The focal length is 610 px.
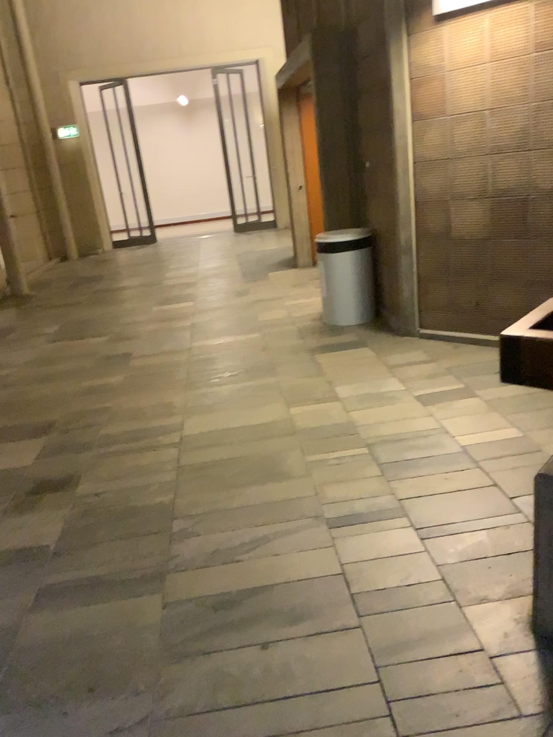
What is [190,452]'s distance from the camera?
304 cm

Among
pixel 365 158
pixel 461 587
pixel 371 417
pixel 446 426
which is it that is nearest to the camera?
pixel 461 587

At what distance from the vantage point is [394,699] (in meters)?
1.55

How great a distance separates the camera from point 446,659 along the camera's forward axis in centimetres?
164

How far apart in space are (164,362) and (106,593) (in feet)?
8.20

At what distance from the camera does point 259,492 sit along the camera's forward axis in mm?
2609

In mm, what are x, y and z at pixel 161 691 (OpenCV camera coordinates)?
(-308, 893, 1651)

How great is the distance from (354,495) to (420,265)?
2.20m

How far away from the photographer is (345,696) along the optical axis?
62.0 inches

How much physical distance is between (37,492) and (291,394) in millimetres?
1482

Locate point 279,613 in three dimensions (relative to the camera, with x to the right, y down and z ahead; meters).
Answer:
(0.01, 0.78, 1.88)

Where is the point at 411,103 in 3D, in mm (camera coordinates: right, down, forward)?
(866, -1628, 3875)

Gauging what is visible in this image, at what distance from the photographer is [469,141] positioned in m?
3.72

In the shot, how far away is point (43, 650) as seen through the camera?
72.5 inches

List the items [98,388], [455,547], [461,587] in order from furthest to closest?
[98,388]
[455,547]
[461,587]

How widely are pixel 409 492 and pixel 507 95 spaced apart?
7.96ft

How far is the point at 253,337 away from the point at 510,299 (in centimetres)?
192

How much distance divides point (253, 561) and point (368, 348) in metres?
2.37

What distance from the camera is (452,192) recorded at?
12.8 feet

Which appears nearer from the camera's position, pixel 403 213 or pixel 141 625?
pixel 141 625

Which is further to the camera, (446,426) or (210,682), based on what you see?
(446,426)

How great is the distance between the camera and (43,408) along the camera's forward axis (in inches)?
150
